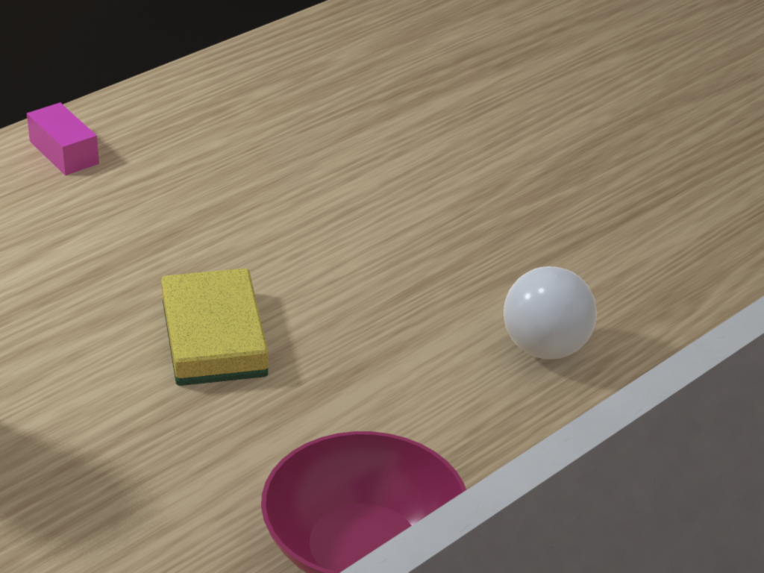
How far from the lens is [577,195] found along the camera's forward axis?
1.368 meters

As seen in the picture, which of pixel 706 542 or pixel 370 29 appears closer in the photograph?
pixel 706 542

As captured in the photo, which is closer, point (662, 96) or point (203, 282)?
point (203, 282)

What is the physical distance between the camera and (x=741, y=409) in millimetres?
915

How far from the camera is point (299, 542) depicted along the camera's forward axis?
1031 millimetres

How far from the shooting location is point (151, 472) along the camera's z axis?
109.0 cm

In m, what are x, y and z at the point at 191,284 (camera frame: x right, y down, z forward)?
(-0.140, -0.001, 1.214)

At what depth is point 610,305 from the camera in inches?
49.24

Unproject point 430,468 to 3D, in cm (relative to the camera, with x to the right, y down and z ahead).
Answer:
(3.1, 11.6, 105.7)

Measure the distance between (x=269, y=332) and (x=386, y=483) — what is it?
7.48 inches

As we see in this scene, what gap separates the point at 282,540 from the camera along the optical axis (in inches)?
39.88

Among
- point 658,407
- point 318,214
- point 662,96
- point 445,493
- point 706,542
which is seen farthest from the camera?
point 662,96

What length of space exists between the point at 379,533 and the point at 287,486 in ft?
0.214

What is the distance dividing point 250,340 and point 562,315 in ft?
0.722

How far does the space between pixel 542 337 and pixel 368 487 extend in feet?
0.582

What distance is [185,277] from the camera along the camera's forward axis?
122.1 cm

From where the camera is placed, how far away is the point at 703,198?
4.499ft
